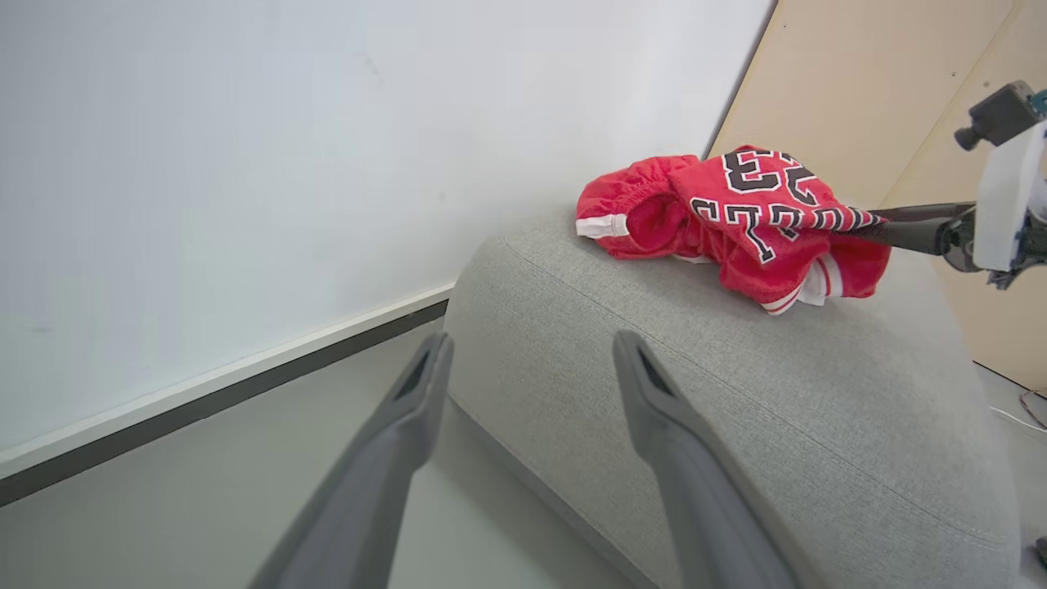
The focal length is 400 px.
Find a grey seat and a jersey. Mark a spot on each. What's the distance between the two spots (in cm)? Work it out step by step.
Grey seat: at (834, 389), depth ≈ 31.3 cm
Jersey: at (739, 211), depth ≈ 32.1 cm
Offset across the image ≈ 16.3 cm
Depth offset = 32.1 - 31.3 = 0.8 cm
Total distance = √(offset across the image² + depth offset²) = √(16.3² + 0.8²) = 16.3 cm
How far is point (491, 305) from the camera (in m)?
0.43
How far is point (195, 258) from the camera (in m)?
0.42
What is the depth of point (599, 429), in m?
0.37
